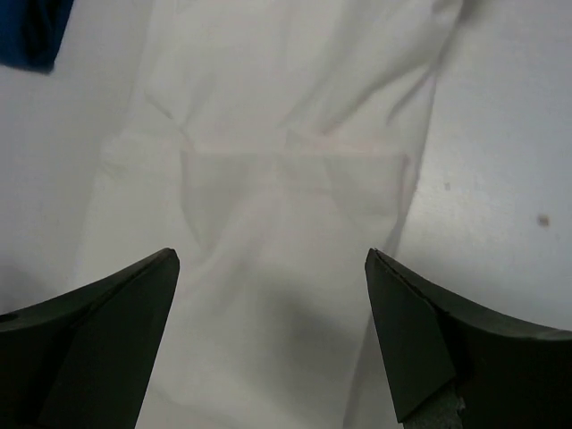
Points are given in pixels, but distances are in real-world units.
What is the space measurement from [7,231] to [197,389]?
282 millimetres

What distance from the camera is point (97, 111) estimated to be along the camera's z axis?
1.102 feet

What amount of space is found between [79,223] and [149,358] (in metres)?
0.268

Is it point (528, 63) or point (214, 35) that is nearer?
point (528, 63)

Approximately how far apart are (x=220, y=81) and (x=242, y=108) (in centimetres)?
3.3

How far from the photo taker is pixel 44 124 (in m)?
0.365

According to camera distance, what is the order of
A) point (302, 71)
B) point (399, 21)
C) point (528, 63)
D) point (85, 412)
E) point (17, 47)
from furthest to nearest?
point (17, 47), point (302, 71), point (399, 21), point (528, 63), point (85, 412)

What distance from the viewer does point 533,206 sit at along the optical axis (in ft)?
0.662

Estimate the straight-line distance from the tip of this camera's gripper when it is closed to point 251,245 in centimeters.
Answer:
11.9

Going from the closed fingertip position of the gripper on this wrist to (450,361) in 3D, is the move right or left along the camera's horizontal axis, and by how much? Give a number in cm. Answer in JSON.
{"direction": "right", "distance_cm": 4.2}

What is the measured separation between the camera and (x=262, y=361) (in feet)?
0.845

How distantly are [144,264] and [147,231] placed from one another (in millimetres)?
196

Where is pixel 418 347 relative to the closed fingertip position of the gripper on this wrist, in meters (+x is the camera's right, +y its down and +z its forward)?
(0.042, 0.018, -0.056)

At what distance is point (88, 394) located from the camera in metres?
0.083

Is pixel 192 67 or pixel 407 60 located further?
pixel 192 67

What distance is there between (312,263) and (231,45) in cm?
18.8

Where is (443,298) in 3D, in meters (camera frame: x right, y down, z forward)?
(0.042, 0.021, 0.093)

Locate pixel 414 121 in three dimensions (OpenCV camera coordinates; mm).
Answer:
(84, -65, 229)

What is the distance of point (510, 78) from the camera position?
0.210 meters

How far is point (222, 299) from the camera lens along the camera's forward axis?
273 mm

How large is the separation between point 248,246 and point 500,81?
0.654 feet

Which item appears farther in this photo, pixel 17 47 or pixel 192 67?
pixel 17 47

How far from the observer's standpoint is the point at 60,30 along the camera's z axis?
1.187 feet

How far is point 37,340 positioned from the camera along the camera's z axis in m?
0.066

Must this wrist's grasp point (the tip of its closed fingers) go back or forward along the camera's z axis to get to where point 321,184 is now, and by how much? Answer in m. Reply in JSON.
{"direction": "forward", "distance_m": 0.100}

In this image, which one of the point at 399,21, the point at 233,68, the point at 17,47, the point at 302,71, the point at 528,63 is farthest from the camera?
the point at 17,47

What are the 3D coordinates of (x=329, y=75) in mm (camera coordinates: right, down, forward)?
(31, -104, 252)
